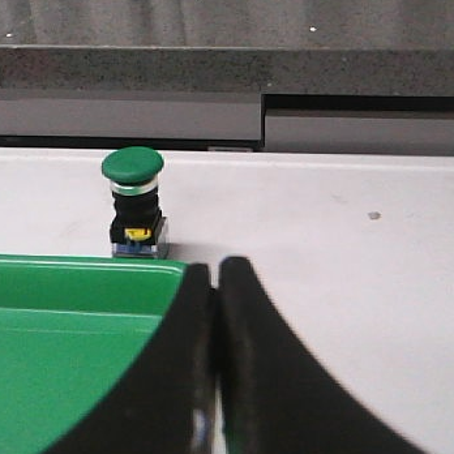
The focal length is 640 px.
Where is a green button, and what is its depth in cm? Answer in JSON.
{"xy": [132, 165], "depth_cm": 38.6}
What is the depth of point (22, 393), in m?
0.330
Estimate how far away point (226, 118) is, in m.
0.557
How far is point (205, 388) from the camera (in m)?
0.075
